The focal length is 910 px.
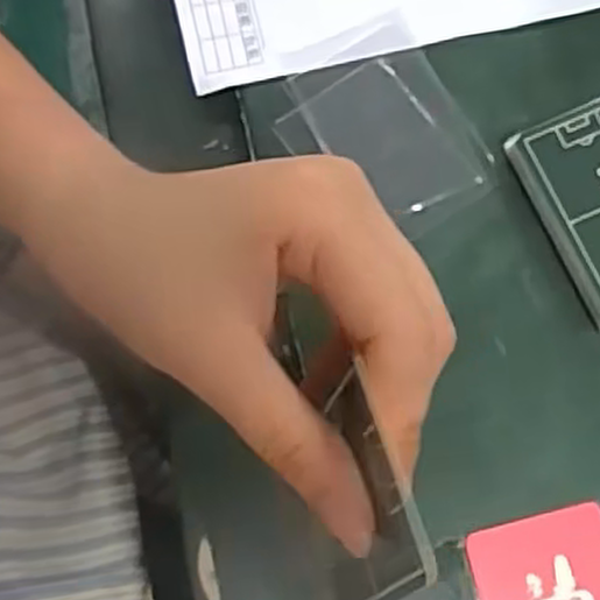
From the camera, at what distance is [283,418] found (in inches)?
8.65

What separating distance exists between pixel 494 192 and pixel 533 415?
93mm

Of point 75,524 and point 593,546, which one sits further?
point 75,524

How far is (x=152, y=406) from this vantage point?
0.607m

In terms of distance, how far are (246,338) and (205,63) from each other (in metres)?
0.202

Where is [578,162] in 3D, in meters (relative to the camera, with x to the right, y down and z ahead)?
(0.113, -0.056, 0.357)

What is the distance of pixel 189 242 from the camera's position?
230 mm

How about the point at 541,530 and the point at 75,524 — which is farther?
the point at 75,524

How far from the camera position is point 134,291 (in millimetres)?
241

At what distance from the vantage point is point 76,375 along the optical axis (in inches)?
16.42

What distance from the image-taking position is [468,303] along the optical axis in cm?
36.1

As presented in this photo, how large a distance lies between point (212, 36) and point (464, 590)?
0.251 metres

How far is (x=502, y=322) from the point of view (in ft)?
1.178

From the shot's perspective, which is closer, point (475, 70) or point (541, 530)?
point (541, 530)

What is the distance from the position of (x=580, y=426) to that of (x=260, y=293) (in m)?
0.178

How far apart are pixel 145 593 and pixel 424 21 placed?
0.271 metres

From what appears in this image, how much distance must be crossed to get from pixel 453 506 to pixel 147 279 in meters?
0.165

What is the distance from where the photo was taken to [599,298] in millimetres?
345

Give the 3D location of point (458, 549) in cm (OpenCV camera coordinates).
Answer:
(6.0, 9.4, 34.1)

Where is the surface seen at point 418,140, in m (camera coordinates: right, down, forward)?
(0.050, -0.067, 0.378)

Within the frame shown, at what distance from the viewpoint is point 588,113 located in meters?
0.359
